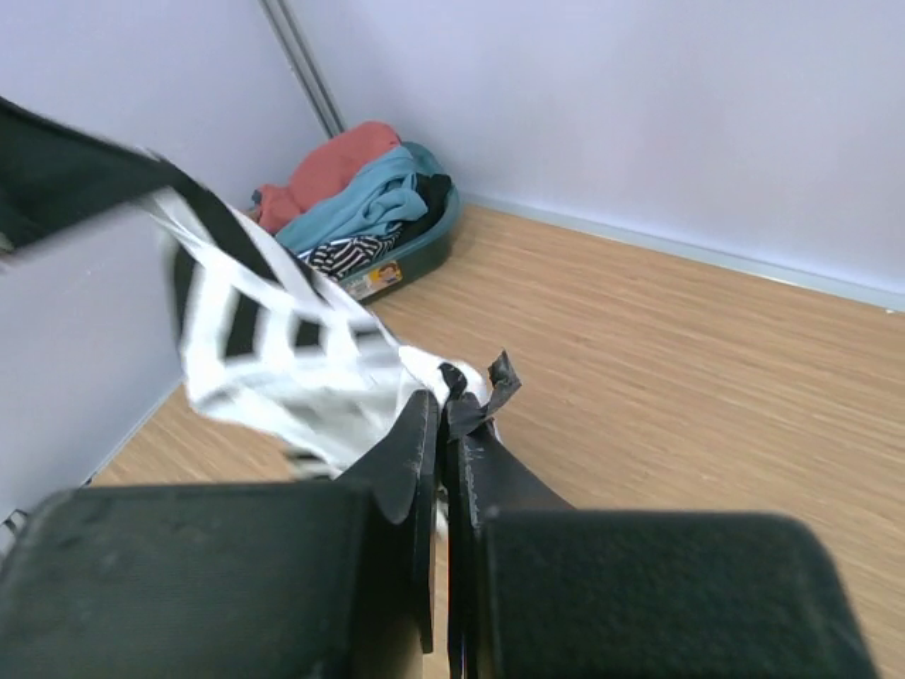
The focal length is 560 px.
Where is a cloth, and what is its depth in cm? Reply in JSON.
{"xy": [328, 169], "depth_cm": 78.9}
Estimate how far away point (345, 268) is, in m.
0.703
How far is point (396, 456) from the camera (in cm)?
9.6
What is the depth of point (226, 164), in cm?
81.3
